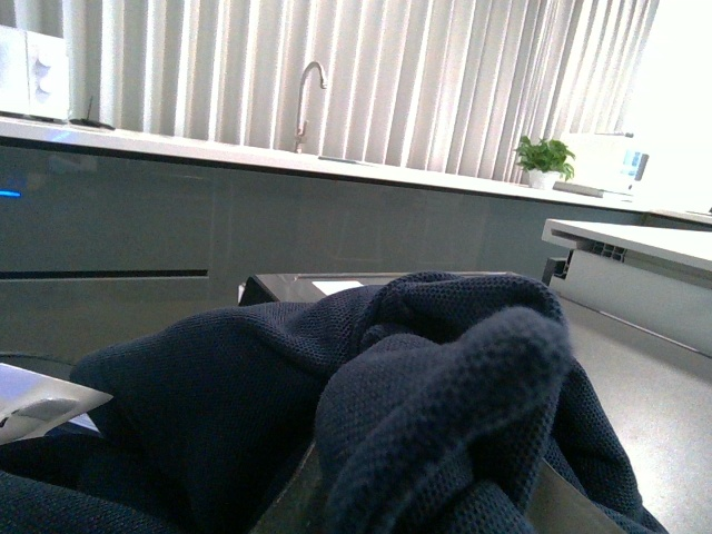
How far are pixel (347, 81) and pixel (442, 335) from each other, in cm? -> 217.5 cm
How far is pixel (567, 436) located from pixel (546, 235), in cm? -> 77.0 cm
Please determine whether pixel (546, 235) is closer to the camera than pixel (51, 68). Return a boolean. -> true
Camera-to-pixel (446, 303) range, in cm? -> 8.3 cm
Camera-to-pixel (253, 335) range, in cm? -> 9.7 cm
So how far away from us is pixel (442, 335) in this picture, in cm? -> 8.4 cm
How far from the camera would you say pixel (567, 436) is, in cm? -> 9.7 cm
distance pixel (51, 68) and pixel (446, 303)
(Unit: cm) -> 174.6 cm
